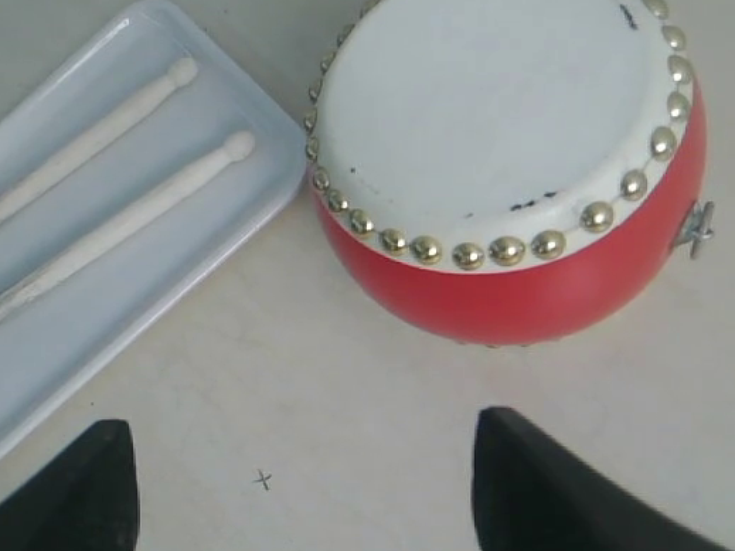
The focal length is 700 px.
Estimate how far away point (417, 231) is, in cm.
21.4
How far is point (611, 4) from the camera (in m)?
0.215
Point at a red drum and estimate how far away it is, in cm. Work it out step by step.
Pixel: (507, 150)
Edge pixels: (313, 165), (706, 135)
Size in pixels = sqrt((706 - 313)**2 + (165 - 135)**2) = 394 px
True size ~ 12.3 cm
Depth = focal length * true size / size in pixels = 700 * 12.3 / 394 = 21.9 cm
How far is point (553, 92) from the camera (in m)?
0.210
